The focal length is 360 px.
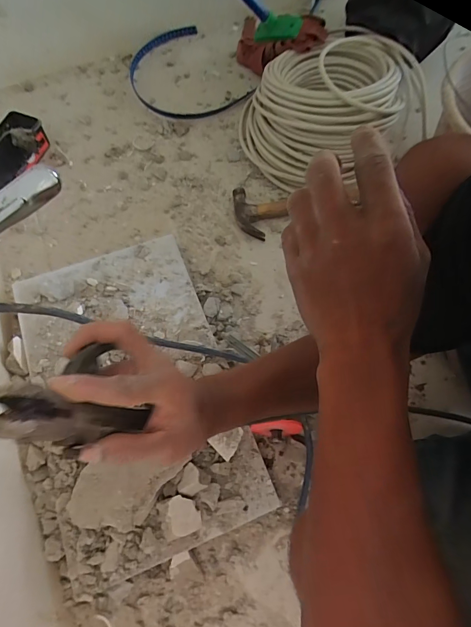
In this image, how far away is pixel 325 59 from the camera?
0.719 meters

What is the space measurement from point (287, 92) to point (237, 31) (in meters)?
0.388

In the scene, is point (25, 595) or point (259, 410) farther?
point (25, 595)

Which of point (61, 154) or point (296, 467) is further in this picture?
point (61, 154)

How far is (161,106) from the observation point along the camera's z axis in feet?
2.726

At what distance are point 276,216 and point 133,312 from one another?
0.330m

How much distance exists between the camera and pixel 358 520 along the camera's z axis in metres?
0.195

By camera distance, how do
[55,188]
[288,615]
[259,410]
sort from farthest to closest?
[288,615] → [259,410] → [55,188]

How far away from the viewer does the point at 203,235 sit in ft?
2.352

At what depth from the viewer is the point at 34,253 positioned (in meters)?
0.707

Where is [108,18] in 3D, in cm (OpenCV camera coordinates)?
(-26.3, -60.8, 75.1)

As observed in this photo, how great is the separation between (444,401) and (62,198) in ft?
2.714

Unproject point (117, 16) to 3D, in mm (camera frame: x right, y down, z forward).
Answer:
(-239, -598, 734)

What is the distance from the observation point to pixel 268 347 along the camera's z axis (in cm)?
63.8

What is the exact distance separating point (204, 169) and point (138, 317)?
35.5 centimetres

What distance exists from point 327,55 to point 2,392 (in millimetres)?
811

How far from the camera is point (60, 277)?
0.645m

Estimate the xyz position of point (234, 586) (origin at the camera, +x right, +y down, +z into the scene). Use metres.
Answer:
(-0.002, 0.393, 0.522)

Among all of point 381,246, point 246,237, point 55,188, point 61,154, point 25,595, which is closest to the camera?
point 381,246

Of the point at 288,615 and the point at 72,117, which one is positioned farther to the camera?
the point at 72,117

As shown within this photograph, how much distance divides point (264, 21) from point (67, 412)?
84.4 cm

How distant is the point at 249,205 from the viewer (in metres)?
0.705

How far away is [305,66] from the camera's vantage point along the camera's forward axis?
74.4 centimetres
